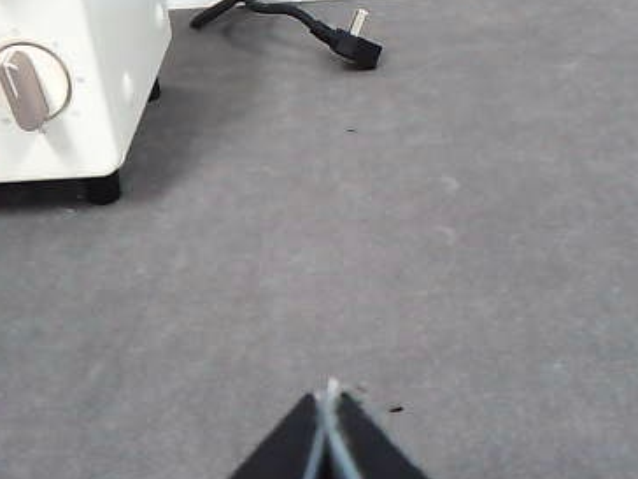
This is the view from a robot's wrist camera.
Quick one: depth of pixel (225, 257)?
Depth: 38.1 centimeters.
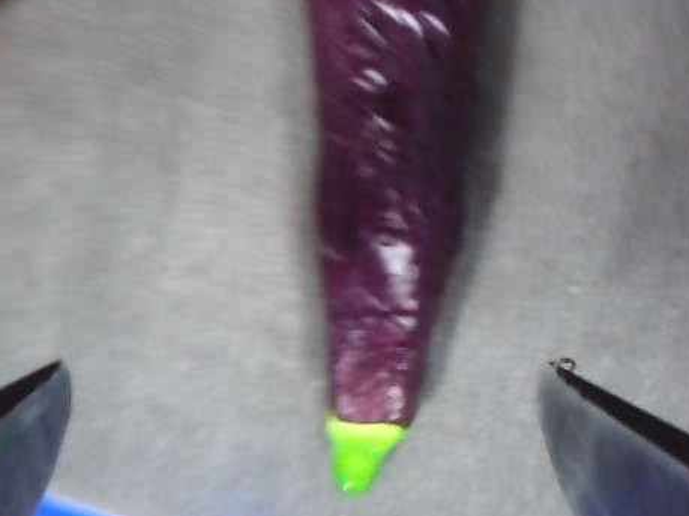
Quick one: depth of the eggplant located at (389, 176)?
Depth: 15.0 centimeters.
